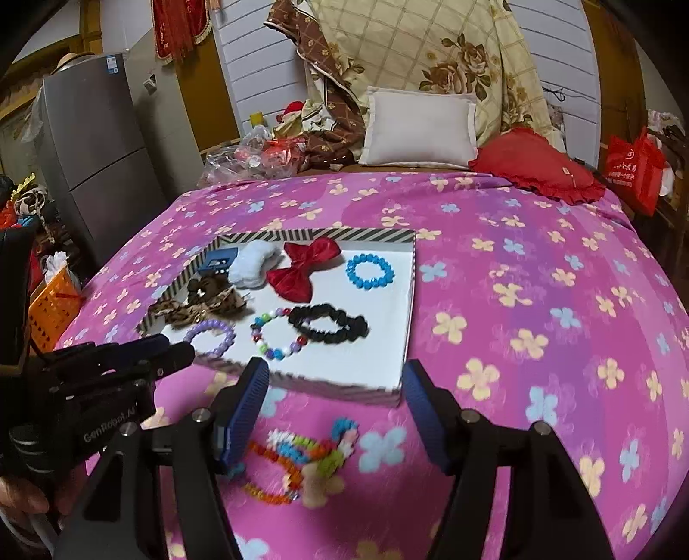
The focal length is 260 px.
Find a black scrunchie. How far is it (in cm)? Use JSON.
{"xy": [355, 327], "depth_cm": 25.3}
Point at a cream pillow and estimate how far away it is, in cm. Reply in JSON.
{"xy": [414, 129], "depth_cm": 72.7}
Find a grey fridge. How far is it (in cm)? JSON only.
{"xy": [125, 199], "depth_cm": 102.0}
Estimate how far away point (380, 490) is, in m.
0.15
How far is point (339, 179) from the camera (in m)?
0.65
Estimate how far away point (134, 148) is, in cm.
97.3
